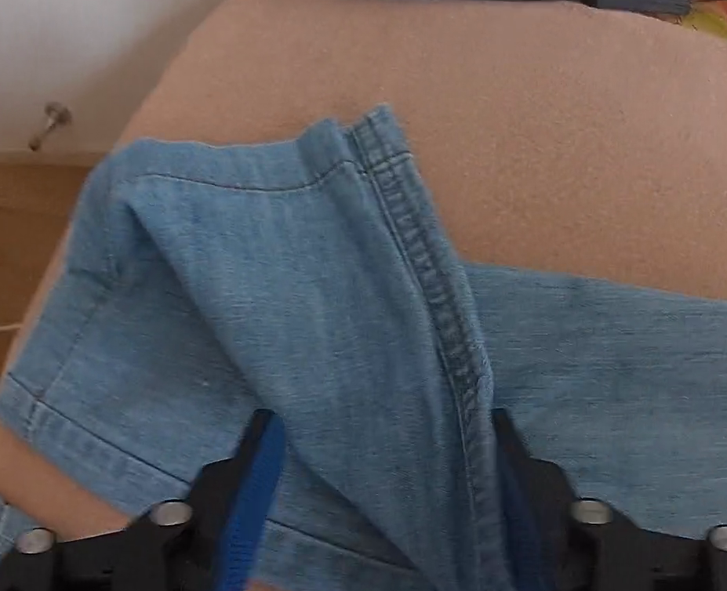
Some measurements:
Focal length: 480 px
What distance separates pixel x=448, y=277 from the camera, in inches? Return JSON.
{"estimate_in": 5.2}
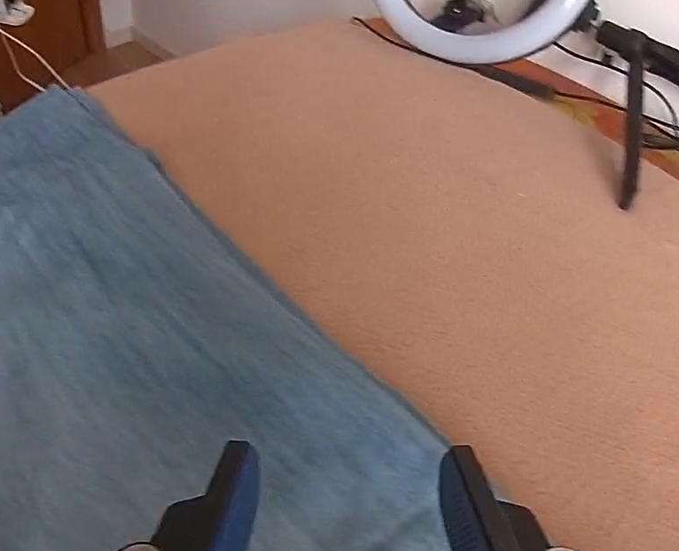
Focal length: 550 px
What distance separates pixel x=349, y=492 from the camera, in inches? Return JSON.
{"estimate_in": 6.6}
